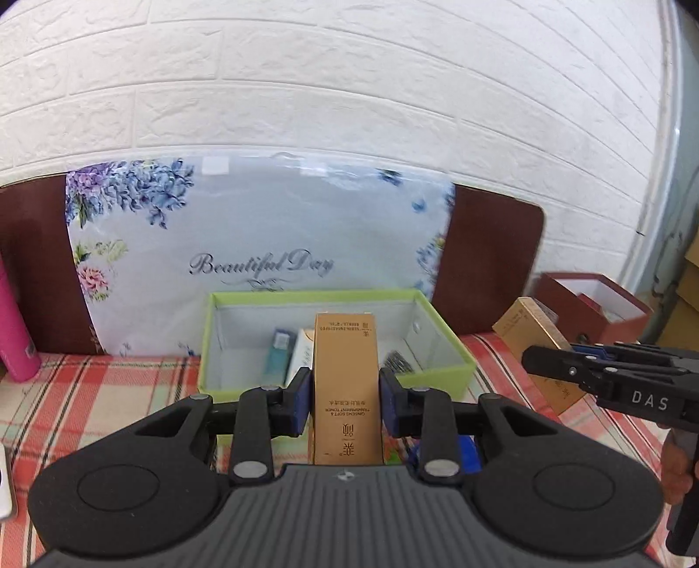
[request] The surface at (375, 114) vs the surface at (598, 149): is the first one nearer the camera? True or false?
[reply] True.
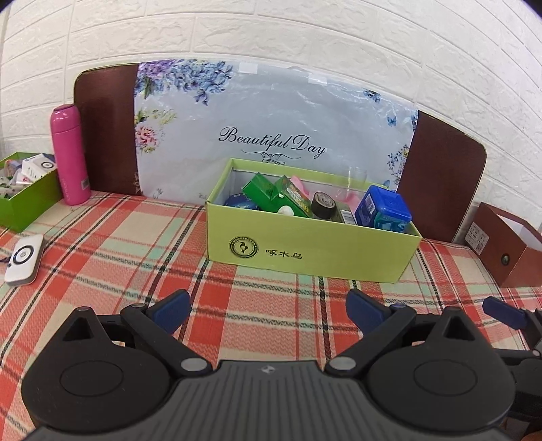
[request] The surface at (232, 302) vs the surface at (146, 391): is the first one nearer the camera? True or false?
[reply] False.
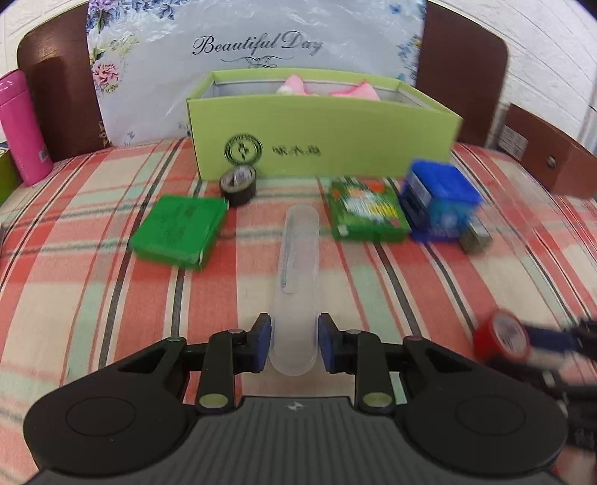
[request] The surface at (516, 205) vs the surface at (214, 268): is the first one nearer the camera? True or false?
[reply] False.
